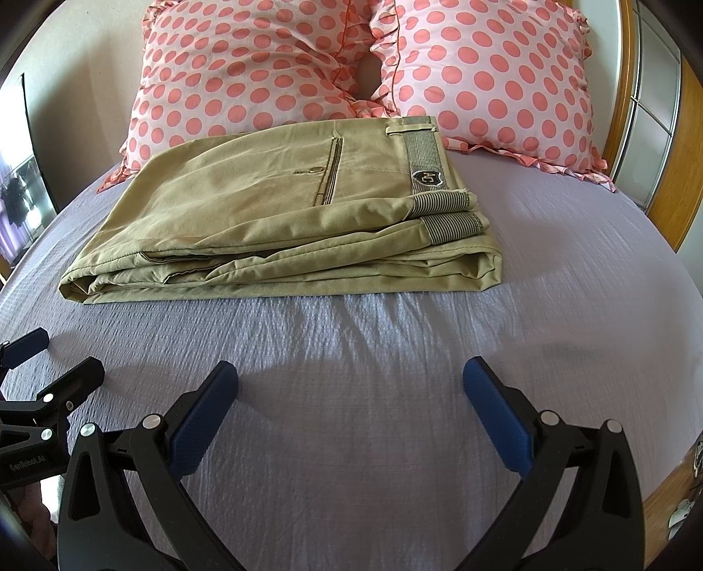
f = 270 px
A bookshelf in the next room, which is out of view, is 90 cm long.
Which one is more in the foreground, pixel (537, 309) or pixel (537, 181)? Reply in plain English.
Measured from the camera, the closer of pixel (537, 309) and pixel (537, 181) is pixel (537, 309).
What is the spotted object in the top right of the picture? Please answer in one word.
Pillow
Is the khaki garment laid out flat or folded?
The khaki garment is folded.
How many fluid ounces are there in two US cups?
There are 16 US fluid ounces in two US cups.
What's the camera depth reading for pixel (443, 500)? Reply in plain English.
Pixel (443, 500) appears at a camera distance of 7.5 cm.
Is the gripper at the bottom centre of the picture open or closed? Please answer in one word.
Open
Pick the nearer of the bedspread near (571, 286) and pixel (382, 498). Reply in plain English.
From the camera's viewpoint, the closer of the bedspread near (571, 286) and pixel (382, 498) is pixel (382, 498).
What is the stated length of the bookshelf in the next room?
The stated length of the bookshelf is 90 cm.
